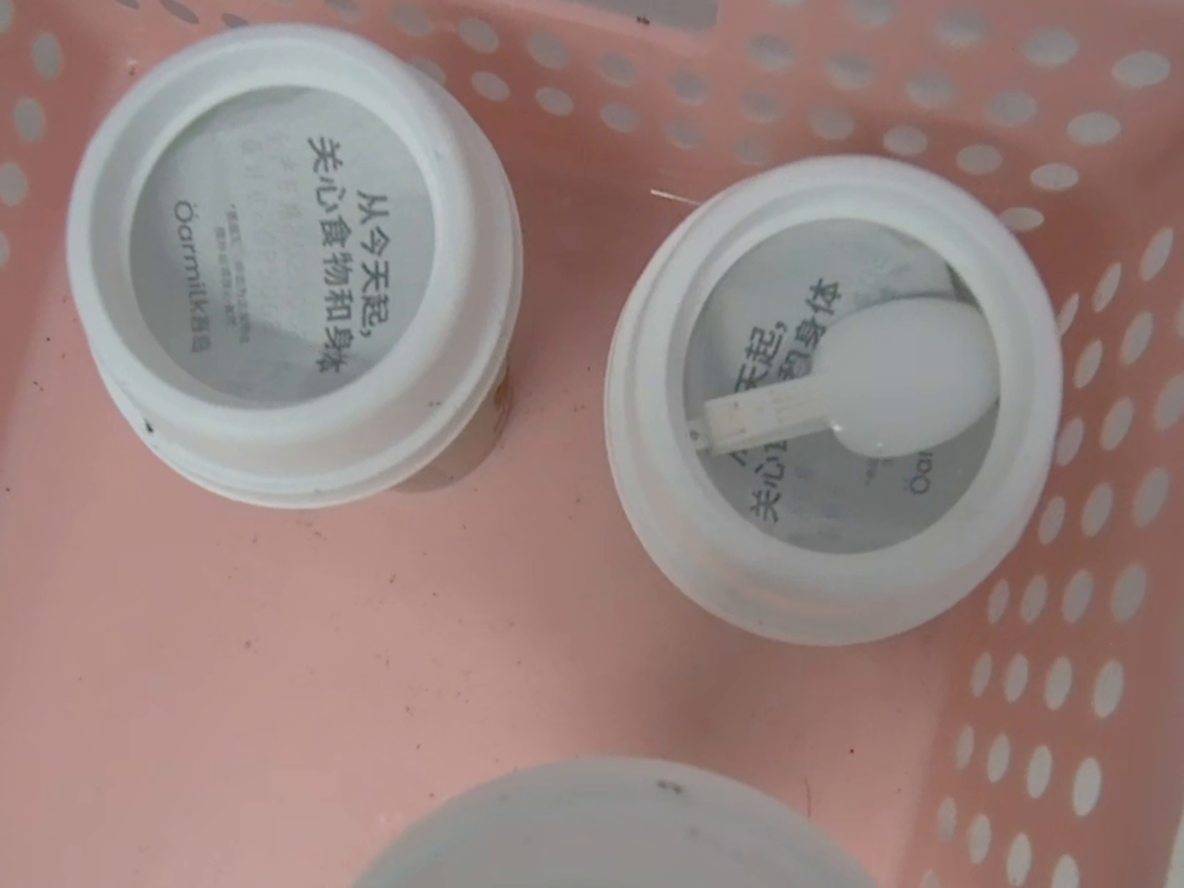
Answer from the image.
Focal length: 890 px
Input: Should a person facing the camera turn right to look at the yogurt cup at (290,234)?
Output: Yes.
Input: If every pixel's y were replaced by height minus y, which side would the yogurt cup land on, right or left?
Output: Left.
